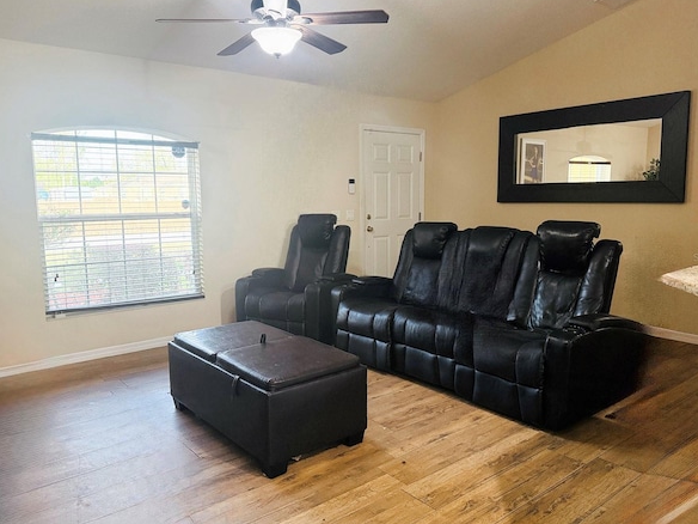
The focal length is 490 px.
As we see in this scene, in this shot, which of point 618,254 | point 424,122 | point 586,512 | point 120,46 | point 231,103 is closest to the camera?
point 586,512

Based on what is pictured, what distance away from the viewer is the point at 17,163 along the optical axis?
12.0 ft

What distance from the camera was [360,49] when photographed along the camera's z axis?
4.58m

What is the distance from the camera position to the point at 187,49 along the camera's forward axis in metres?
4.10

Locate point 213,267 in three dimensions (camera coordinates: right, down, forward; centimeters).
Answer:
(-129, 5, 469)

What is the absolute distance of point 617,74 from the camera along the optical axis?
4.54 metres

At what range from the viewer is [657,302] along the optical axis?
4.47 m

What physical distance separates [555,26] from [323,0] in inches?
92.6

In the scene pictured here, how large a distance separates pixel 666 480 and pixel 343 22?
9.23 ft

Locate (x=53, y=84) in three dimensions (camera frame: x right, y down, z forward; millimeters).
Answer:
(-2248, -1350, 3761)

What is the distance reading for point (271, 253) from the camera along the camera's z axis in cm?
508

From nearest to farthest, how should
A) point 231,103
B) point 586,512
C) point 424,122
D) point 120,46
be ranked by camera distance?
point 586,512, point 120,46, point 231,103, point 424,122

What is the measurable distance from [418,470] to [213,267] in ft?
9.76

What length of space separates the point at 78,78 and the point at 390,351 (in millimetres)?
3200

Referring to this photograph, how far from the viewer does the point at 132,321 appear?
4.27m

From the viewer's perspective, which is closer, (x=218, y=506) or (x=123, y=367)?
(x=218, y=506)

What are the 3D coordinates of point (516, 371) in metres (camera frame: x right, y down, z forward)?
(0.96, 0.62, 2.80)

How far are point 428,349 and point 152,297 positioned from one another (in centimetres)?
253

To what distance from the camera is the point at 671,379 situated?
3483mm

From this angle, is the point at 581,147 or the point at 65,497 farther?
the point at 581,147

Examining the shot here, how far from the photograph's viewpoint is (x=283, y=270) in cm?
485

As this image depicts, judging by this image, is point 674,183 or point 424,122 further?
point 424,122

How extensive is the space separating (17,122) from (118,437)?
96.8 inches
